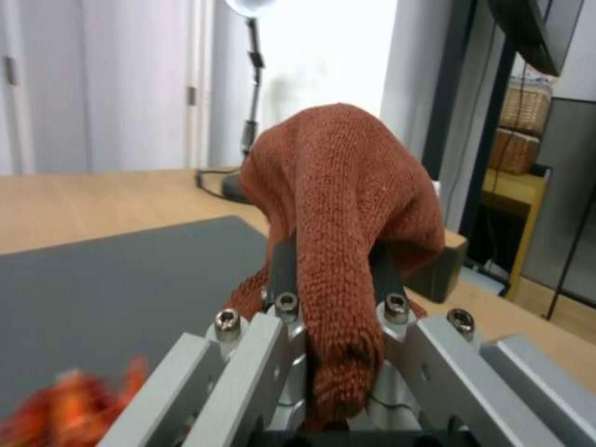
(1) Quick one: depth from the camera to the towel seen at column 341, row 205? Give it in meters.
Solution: ~0.10 meters.
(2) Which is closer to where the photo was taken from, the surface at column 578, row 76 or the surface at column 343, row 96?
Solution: The surface at column 343, row 96.
